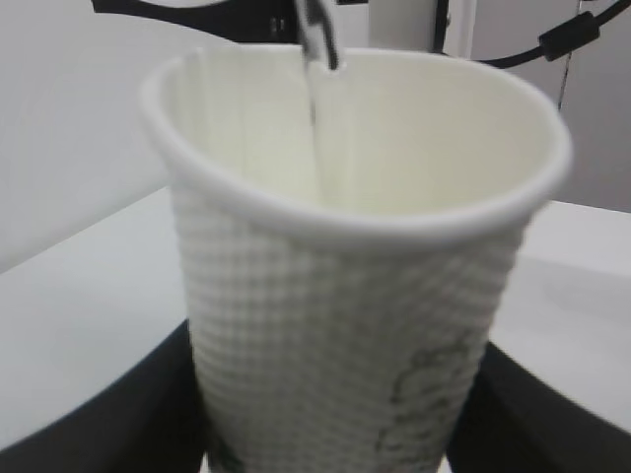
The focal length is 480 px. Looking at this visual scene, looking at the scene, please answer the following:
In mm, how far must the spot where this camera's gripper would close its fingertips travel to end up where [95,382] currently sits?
298

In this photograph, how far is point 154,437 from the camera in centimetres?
7.9

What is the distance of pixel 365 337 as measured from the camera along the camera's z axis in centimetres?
6.4

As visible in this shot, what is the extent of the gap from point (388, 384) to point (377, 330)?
11 mm

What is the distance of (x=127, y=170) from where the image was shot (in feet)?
2.073

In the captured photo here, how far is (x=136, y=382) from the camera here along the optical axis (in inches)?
3.39

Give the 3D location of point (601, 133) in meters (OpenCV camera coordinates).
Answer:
(0.883, -0.268, 1.509)

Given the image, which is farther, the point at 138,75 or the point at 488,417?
the point at 138,75

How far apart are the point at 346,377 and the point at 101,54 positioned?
1.930 ft

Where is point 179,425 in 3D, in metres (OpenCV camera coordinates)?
(-0.025, 0.038, 0.091)

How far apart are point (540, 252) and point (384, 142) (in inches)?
17.28

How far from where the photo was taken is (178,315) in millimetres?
420

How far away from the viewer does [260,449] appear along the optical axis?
0.269ft

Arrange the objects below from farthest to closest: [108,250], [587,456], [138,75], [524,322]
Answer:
1. [138,75]
2. [108,250]
3. [524,322]
4. [587,456]

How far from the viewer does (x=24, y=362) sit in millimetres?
377

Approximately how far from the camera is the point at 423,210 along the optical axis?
11.5 cm

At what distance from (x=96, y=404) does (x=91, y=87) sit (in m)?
0.555

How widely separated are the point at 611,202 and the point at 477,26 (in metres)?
0.701

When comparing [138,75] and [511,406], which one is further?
[138,75]

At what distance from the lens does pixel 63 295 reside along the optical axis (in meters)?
0.455

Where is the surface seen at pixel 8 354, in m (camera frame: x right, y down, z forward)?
(-0.242, 0.106, 0.386)

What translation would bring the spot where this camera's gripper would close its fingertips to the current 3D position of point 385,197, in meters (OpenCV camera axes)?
(0.015, -0.037, 0.000)

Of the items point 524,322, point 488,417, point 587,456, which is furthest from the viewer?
point 524,322

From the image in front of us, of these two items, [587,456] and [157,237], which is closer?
[587,456]

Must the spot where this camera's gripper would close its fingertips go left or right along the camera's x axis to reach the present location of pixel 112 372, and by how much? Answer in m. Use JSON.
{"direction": "left", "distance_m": 0.153}

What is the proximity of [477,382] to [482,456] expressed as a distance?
13 mm

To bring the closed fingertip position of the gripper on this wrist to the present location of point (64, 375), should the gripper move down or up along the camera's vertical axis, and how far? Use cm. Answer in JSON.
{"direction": "down", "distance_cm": 8.4}
